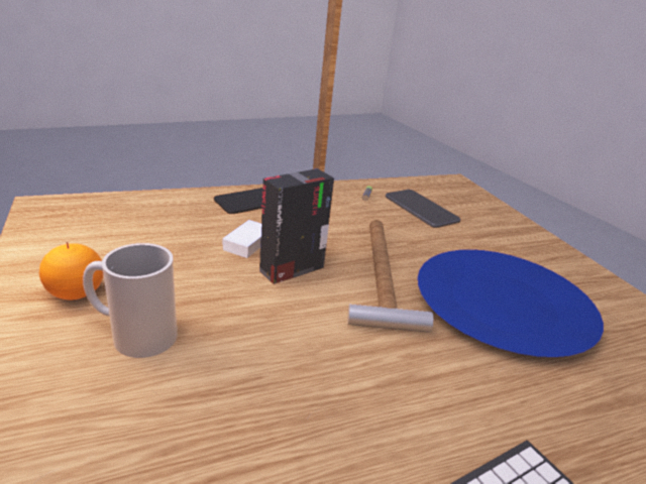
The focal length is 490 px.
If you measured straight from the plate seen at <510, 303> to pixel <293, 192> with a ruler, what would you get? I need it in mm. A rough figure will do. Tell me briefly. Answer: Estimated: 362 millimeters.
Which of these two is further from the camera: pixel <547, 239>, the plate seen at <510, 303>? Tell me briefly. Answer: Looks like pixel <547, 239>.
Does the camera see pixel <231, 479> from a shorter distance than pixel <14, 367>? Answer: Yes
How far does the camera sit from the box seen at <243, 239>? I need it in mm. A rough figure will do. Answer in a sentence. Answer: The depth is 775 millimeters.
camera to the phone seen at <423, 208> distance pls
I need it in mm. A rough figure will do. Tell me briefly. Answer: 984 millimeters or so.
